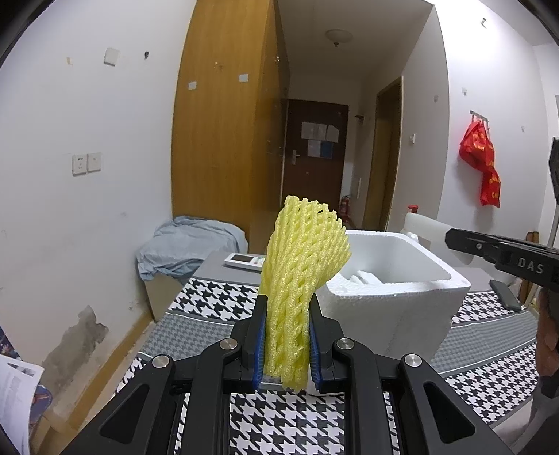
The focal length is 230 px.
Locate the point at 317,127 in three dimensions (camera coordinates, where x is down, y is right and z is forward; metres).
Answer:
(-1.735, 0.644, 3.575)

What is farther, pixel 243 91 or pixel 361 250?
pixel 243 91

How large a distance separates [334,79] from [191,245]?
3.708 meters

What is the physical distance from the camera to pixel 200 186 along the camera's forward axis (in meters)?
1.451

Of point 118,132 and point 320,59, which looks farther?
point 320,59

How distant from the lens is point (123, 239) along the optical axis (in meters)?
0.986

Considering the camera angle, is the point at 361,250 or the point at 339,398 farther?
the point at 361,250

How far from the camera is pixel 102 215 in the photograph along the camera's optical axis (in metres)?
0.815

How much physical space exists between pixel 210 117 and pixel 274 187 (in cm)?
156.6

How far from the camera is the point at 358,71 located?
281.9 cm

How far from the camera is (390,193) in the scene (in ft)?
7.073

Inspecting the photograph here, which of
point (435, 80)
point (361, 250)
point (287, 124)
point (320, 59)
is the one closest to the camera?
point (361, 250)

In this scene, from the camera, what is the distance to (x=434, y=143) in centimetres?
125.8

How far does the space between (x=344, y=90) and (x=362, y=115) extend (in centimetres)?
67.3

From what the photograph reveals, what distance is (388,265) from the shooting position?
1.054ft

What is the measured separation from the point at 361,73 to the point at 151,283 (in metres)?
3.907

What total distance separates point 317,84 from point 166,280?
12.474 feet

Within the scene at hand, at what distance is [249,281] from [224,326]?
0.147m

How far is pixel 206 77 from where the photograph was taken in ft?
3.976

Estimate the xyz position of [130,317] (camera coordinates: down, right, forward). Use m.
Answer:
(0.502, -0.874, 1.019)

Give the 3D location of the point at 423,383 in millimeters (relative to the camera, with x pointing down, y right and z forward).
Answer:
(46, 43, 44)

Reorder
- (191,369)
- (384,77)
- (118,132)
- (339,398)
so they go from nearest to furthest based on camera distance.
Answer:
(191,369)
(339,398)
(118,132)
(384,77)

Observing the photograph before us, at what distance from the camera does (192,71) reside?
1199mm
